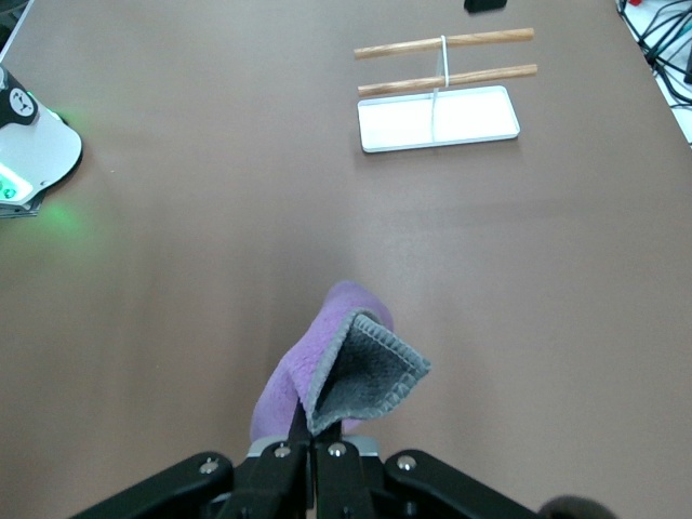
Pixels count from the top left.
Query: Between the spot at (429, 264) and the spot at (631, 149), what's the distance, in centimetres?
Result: Somewhere around 36 cm.
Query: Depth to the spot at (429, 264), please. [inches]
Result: The spot at (429, 264) sits about 21 in away.
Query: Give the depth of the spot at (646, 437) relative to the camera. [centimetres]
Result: 43 cm from the camera.
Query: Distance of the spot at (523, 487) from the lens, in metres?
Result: Close to 0.42 m.
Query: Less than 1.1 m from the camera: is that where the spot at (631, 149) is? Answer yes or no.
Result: Yes
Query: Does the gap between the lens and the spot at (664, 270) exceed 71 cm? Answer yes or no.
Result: No
